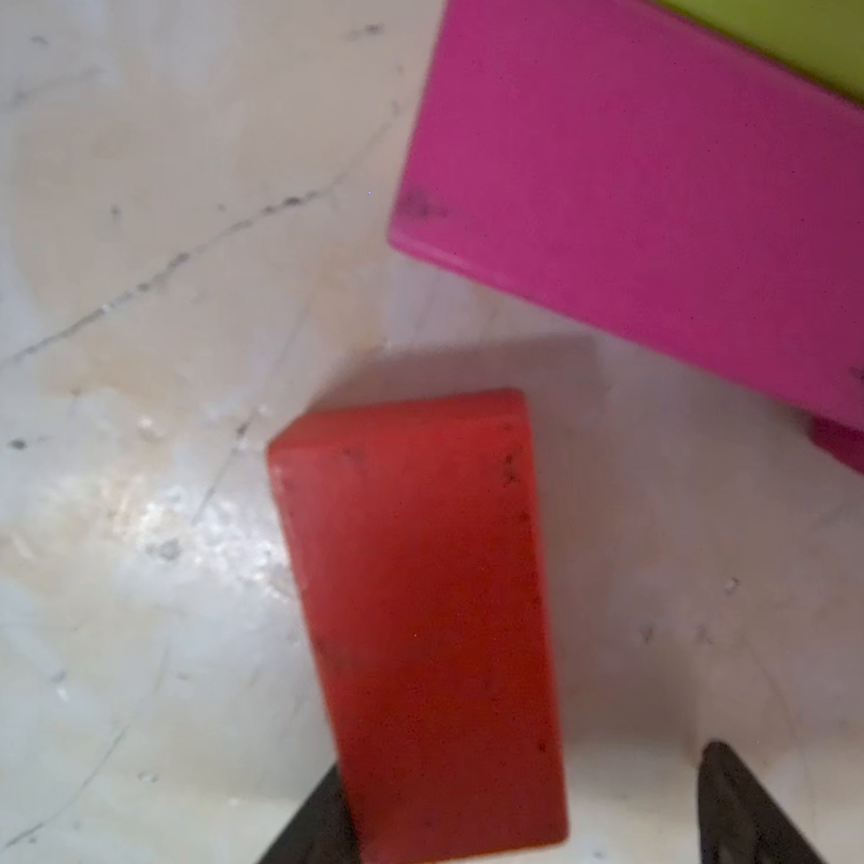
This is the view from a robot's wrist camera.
The gap between the jaw tips and the red block at <425, 621> is about 1.6 inches.
